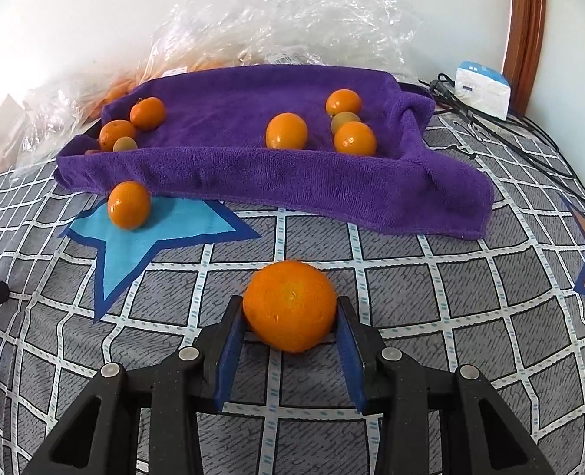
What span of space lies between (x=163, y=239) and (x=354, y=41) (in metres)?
0.38

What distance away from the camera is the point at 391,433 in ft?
0.15

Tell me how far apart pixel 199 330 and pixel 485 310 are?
5.91 inches

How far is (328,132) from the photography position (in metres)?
0.22

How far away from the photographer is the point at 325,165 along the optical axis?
0.471 ft

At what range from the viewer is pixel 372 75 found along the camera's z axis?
10.09 inches

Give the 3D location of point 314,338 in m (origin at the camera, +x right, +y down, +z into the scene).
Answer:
(0.009, 0.040, 0.100)

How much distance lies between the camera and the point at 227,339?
8.2 centimetres

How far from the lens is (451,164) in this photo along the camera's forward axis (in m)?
0.14

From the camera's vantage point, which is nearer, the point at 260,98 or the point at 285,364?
the point at 285,364

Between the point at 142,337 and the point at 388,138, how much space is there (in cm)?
22.4

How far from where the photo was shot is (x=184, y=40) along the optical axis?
323 mm

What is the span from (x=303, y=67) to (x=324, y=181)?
8.30 inches

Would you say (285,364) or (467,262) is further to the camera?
(467,262)

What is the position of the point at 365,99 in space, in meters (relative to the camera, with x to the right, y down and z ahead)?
(0.082, -0.154, 0.261)

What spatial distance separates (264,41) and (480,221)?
37.2cm

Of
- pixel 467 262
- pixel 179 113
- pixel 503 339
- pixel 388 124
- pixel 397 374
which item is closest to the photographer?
pixel 397 374

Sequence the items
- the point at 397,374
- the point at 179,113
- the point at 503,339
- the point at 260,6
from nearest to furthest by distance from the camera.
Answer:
the point at 397,374, the point at 503,339, the point at 179,113, the point at 260,6

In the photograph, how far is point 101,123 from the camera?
0.761ft

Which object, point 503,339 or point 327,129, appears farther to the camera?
point 327,129

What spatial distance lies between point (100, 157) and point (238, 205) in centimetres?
12.6

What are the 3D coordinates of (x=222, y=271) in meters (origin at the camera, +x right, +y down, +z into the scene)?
(-0.038, 0.018, 0.140)

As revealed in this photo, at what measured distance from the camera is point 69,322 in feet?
0.37
